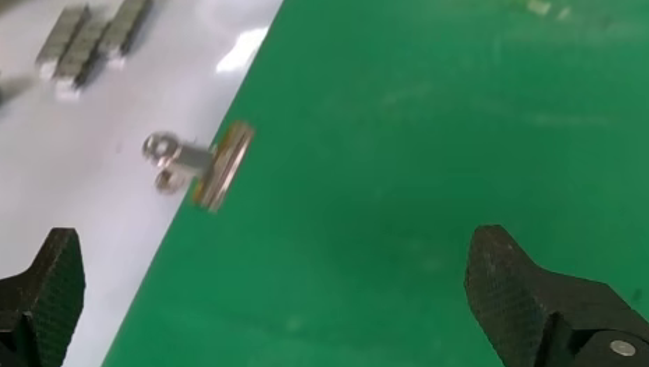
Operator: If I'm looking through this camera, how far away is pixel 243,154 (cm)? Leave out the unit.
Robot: 39.1
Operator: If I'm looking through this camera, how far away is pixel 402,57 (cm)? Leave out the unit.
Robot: 45.1
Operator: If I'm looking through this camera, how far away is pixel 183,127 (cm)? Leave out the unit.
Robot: 57.3
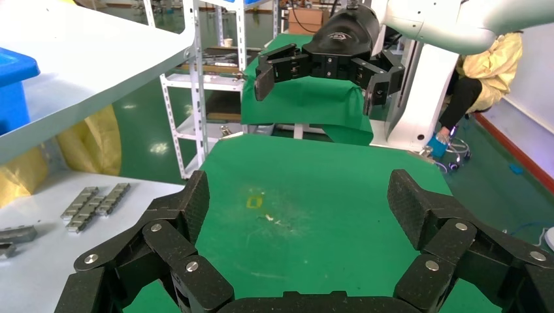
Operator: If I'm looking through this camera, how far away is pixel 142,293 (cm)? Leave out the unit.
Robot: 41.3
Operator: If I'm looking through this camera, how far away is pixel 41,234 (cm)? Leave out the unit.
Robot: 62.2
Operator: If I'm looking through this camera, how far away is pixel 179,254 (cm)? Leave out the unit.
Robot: 9.3
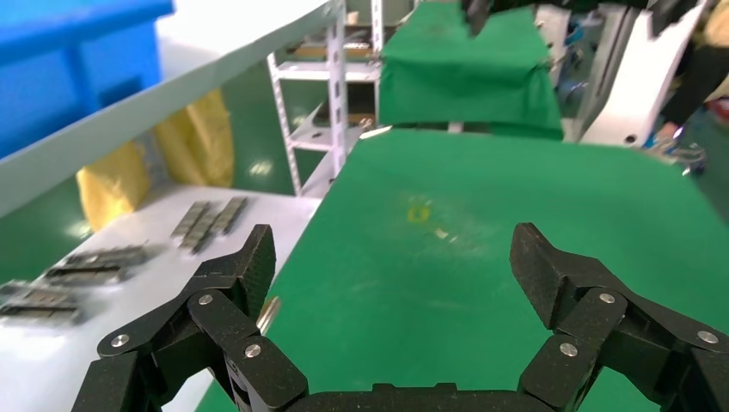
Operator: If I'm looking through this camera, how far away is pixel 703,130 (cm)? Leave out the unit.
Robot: 250.8
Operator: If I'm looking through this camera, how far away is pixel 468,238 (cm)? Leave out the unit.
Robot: 52.6
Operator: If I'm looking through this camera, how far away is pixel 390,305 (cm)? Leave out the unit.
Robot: 43.8
